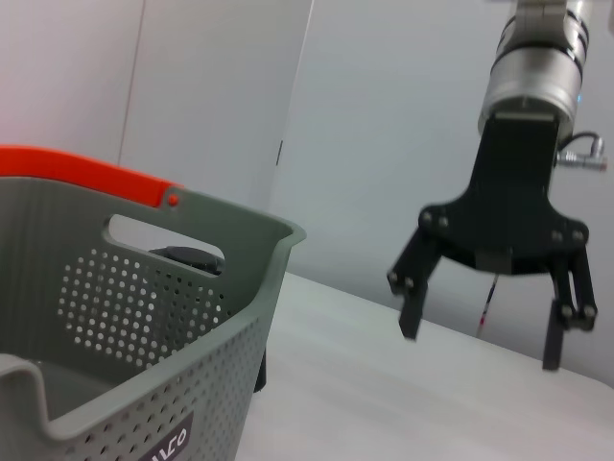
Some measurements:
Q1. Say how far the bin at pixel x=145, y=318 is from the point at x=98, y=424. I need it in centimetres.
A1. They're about 28.3 cm apart.

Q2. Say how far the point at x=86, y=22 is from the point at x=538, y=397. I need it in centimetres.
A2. They're about 64.2 cm apart.

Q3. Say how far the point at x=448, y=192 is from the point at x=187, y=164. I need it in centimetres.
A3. They're about 39.9 cm apart.

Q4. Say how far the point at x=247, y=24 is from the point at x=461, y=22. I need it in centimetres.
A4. They're about 31.6 cm apart.

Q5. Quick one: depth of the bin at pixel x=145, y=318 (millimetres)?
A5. It's 489 mm away.

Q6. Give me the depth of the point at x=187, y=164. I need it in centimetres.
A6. About 74.1 cm from the camera.

